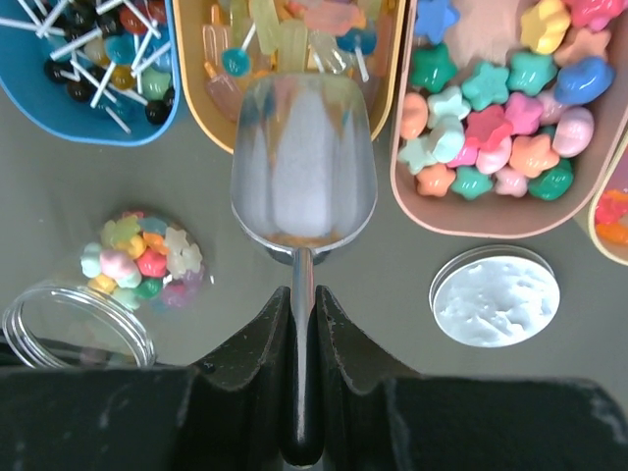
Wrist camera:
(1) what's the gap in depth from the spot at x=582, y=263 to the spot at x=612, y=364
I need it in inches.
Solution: 1.7
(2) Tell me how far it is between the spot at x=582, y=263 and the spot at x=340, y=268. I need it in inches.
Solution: 6.4
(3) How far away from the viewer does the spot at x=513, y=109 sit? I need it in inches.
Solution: 7.6
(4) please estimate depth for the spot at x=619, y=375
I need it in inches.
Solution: 11.9
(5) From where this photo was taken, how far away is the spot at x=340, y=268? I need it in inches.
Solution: 11.2
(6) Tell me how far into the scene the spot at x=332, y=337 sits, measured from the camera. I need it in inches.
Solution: 3.7
